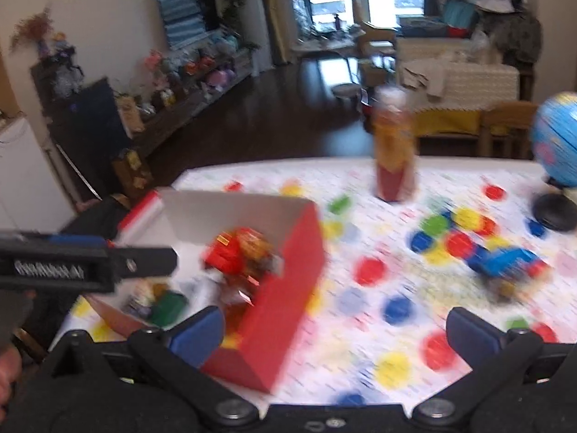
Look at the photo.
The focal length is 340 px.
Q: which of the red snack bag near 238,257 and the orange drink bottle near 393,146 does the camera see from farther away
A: The farther one is the orange drink bottle.
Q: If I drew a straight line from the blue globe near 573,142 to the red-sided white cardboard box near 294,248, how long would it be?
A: Best guess: 38 cm.
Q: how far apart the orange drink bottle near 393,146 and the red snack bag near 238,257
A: Around 27 cm, point to point.
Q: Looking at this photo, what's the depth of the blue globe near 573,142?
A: About 36 cm from the camera.
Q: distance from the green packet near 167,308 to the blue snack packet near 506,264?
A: It's about 45 cm.
